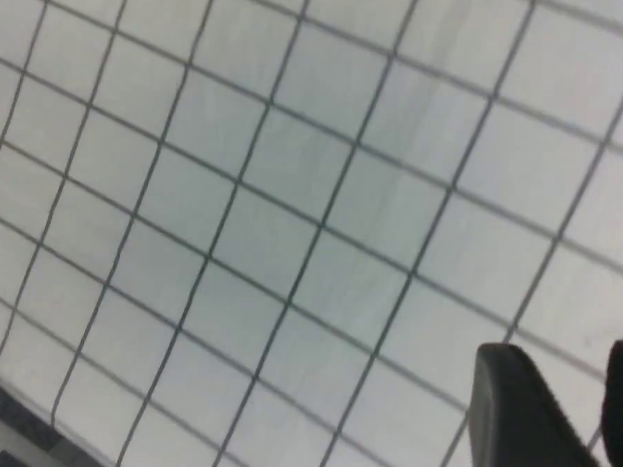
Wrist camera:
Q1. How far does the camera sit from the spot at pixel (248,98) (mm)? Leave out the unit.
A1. 312

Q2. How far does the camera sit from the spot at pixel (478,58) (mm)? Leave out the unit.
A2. 279

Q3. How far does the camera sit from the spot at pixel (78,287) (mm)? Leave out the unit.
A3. 345

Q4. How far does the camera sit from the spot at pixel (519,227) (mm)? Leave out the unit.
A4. 276

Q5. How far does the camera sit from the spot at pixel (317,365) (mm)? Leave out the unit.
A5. 306

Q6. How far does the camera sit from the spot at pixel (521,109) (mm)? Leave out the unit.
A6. 275

